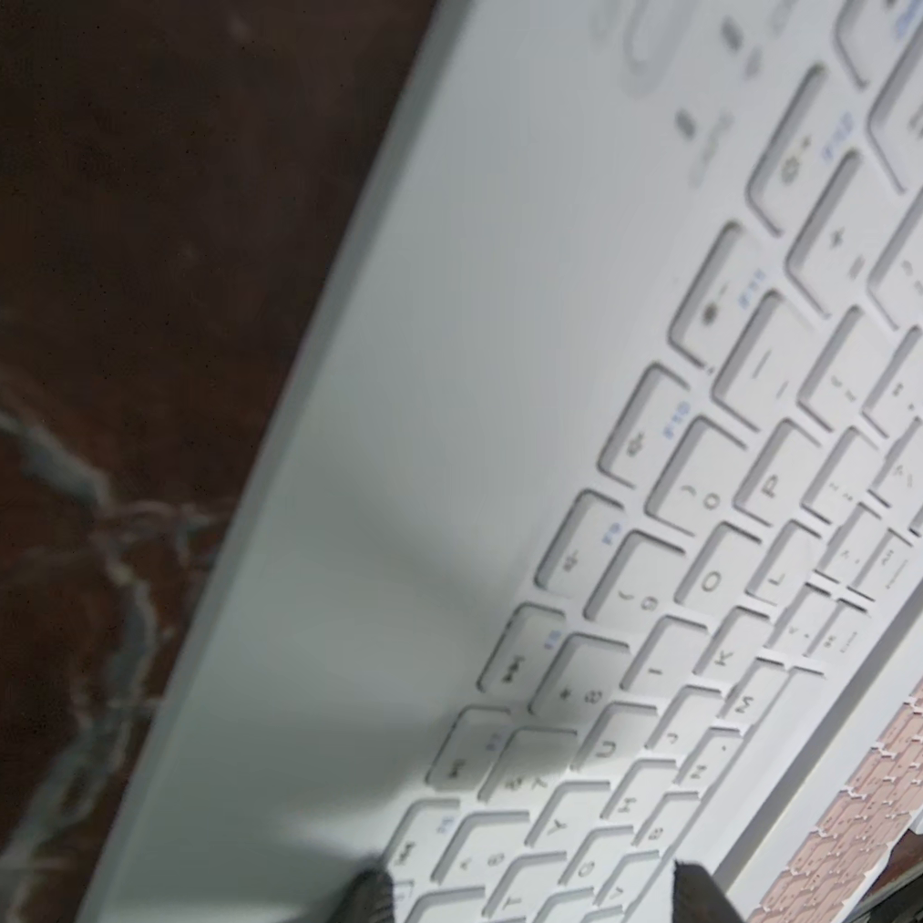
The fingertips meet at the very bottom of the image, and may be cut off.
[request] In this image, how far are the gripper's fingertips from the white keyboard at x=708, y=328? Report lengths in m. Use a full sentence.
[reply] From the fingertips, the distance to the white keyboard at x=708, y=328 comes to 0.081 m.
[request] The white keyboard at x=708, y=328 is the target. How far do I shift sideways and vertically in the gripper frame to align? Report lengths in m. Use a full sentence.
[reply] Aligning the claw with the white keyboard at x=708, y=328 in gripper coordinates takes 0.022 m to the right and 0.076 m up.
